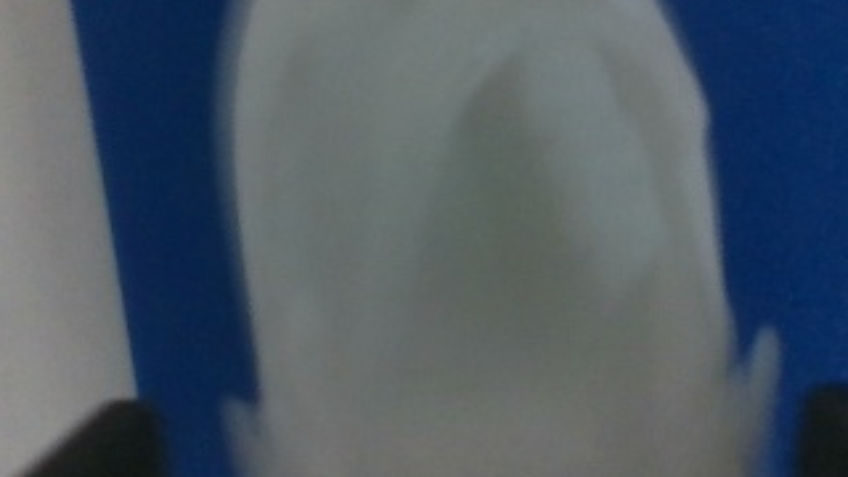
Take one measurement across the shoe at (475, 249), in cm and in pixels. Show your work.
Actual span ~ 5.7 cm
Endpoints: (239, 253), (719, 245)
Apparent span = sqrt((719 - 239)**2 + (253 - 245)**2) = 480 px
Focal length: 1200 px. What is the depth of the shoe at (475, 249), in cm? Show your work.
Distance from the camera = focal length * actual span / apparent span = 1200 * 5.7 / 480 = 14.2 cm
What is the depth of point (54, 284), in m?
0.157
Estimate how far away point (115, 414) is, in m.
0.123
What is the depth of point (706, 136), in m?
0.135
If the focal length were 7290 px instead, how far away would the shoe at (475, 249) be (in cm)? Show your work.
Distance from the camera = focal length * actual span / apparent span = 7290 * 5.7 / 480 = 86.6 cm
